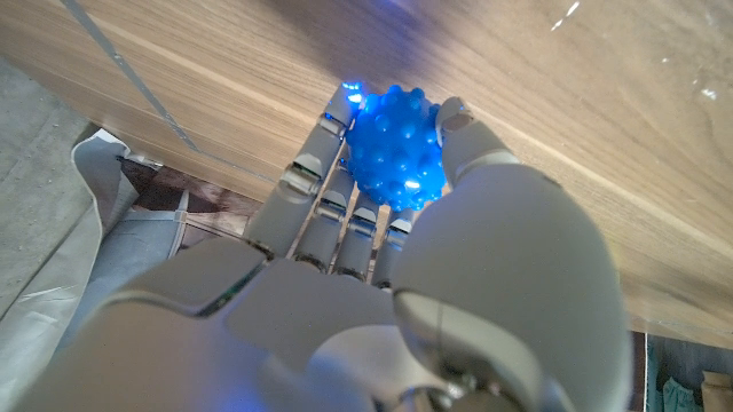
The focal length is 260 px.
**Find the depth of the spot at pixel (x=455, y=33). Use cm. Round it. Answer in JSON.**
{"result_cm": 14}

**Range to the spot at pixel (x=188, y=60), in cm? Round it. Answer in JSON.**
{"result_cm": 23}

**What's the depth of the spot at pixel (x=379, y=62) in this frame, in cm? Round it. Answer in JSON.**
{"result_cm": 17}

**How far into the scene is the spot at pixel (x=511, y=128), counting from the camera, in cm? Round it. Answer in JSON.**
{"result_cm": 18}

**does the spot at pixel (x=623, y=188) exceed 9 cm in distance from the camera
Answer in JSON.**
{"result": true}

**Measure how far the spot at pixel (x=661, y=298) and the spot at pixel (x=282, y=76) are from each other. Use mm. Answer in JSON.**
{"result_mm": 628}

